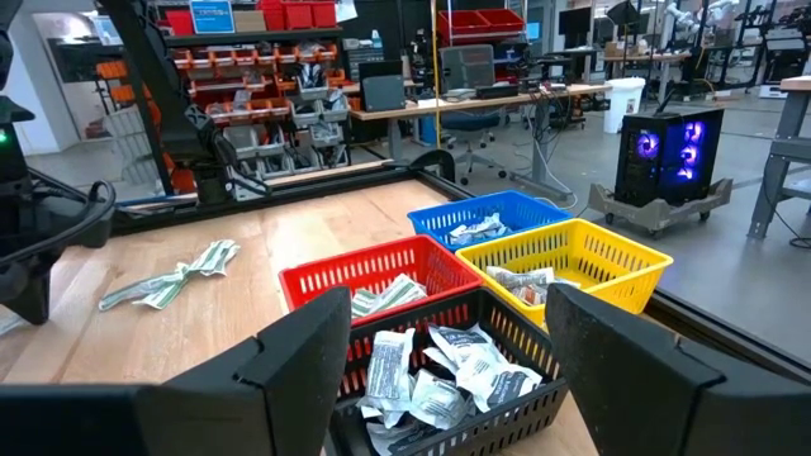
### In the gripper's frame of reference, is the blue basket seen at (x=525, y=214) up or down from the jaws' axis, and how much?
Down 0.101 m.

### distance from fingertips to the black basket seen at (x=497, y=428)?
0.168 m.

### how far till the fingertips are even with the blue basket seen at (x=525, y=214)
0.383 m.

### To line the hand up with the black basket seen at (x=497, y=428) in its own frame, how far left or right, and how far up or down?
Right 0.042 m, then down 0.136 m.

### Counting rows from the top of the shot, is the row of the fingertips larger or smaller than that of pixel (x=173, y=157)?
Larger.

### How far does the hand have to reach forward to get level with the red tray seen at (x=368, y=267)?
0.272 m.

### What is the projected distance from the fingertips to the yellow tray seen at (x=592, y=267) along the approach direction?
0.278 m.

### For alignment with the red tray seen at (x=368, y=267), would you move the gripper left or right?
Left.

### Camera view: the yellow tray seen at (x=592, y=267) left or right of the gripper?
Right.

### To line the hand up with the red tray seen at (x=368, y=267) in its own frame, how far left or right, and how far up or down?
Left 0.049 m, then down 0.120 m.

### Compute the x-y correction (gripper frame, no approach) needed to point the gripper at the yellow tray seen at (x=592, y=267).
Right 0.175 m, then down 0.123 m.

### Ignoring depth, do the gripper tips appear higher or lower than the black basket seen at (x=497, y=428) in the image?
Higher.

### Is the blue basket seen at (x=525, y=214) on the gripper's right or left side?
Right.

